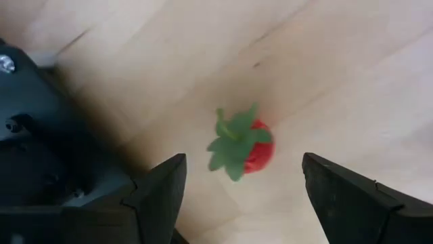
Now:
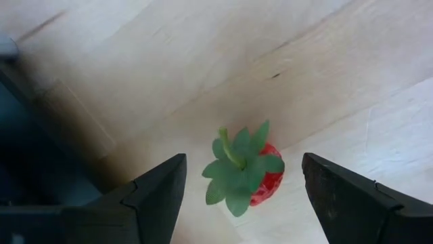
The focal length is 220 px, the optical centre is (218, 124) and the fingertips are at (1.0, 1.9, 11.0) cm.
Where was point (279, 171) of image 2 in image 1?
[268, 141]
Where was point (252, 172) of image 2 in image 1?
[246, 144]
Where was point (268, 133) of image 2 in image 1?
[258, 112]
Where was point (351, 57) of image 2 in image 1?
[319, 43]
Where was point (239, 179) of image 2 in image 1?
[235, 150]
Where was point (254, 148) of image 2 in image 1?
[247, 125]
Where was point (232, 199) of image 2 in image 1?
[230, 167]
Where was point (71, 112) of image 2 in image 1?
[96, 108]
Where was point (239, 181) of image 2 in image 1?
[235, 152]
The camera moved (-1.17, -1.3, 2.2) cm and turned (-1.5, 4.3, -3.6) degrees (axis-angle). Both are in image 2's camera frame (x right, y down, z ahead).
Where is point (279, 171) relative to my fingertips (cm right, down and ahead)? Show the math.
In image 1: (268, 141)
Lens distortion: small
Corrected for the turn = (268, 141) rotated by (1.5, -4.3, 3.6) degrees = (250, 138)
Shift in y = 138 - 171 = -33 px
Pixels from centre = 138 - 124 = 14 px
Depth = (focal length * move down - pixels from centre * move ahead) / shift = (220 * (-1.3) - 14 * 2.2) / (-33) = (-286 - 30.8) / (-33) = -316.8 / (-33) = 9.6 cm
Right of the camera = (x - centre x) * depth / focal length = (279 - 218) * 9.6 / 220 = 2.7 cm
Down from the camera = (y - centre y) * depth / focal length = (171 - 124) * 9.6 / 220 = 2.1 cm
From the fingertips = (right, down, depth) - fingertips = (2.7, 2.1, 9.6) - (1.0, 1.9, 11.0) = (1.7, 0.2, -1.4) cm
Between the fingers? yes
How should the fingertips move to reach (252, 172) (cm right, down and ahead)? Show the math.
In image 1: (246, 144)
Lens distortion: small
Corrected for the turn = (246, 144) rotated by (1.5, -4.3, 3.6) degrees = (228, 139)
Shift in y = 139 - 172 = -33 px
Pixels from centre = 139 - 124 = 15 px
Depth = (focal length * move down - pixels from centre * move ahead) / shift = (220 * (-1.3) - 15 * 2.2) / (-33) = (-286 - 33) / (-33) = -319 / (-33) = 9.7 cm
Right of the camera = (x - centre x) * depth / focal length = (252 - 218) * 9.7 / 220 = 1.5 cm
Down from the camera = (y - centre y) * depth / focal length = (172 - 124) * 9.7 / 220 = 2.1 cm
From the fingertips = (right, down, depth) - fingertips = (1.5, 2.1, 9.7) - (1.0, 1.9, 11.0) = (0.5, 0.2, -1.3) cm
Between the fingers? yes
